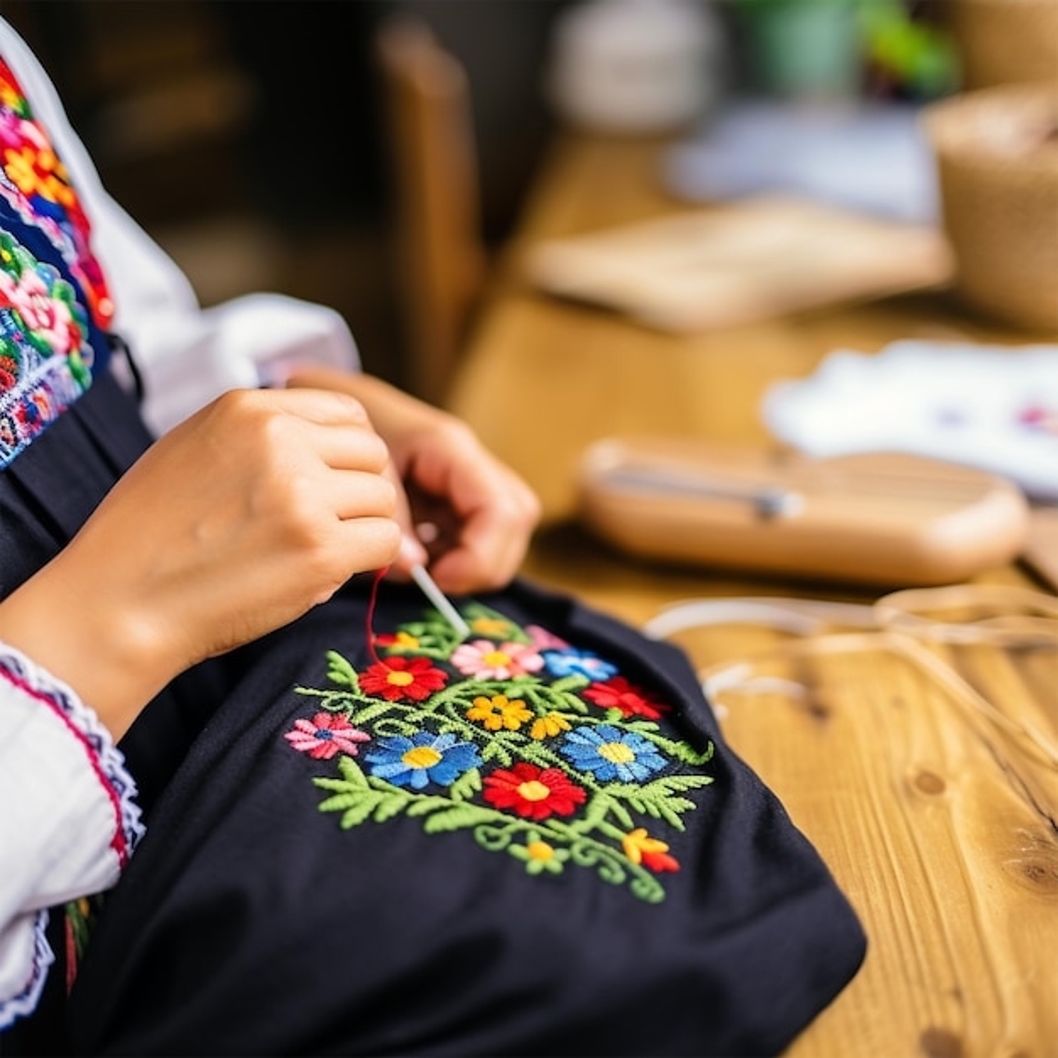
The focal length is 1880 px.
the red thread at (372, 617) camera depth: 35.1 in.
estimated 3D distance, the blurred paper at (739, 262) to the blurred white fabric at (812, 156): 11.3 in.
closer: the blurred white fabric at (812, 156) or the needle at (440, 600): The needle.
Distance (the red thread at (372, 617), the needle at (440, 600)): 1.3 in.
